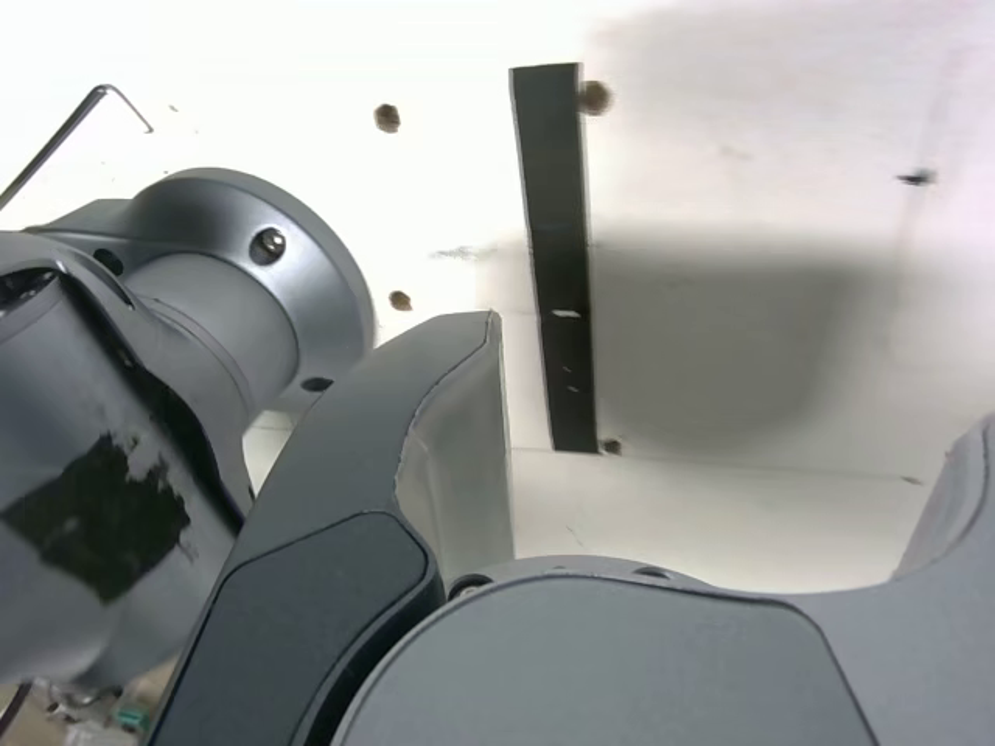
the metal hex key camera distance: 207 mm
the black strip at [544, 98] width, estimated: 18 mm
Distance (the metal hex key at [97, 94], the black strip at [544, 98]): 156 mm
